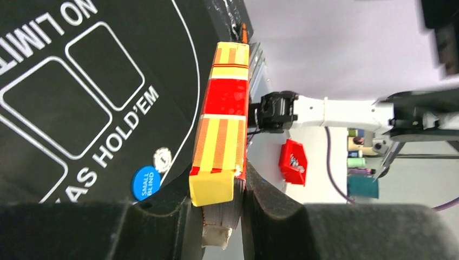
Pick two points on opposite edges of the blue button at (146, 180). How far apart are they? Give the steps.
Real size ≈ 4.8 cm
Edge pixels: (131, 190), (158, 173)
Size in the image = √((158 − 131)² + (190 − 173)²) = 32 px
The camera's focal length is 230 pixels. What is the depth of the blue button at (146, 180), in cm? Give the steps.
Distance from the camera = focal length × real size / size in the image = 230 × 4.8 / 32 = 34.5 cm
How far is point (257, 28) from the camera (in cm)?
72.2
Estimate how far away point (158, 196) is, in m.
0.082
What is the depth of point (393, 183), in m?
2.444
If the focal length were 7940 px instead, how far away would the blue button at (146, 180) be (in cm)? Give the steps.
Distance from the camera = focal length × real size / size in the image = 7940 × 4.8 / 32 = 1191.0 cm
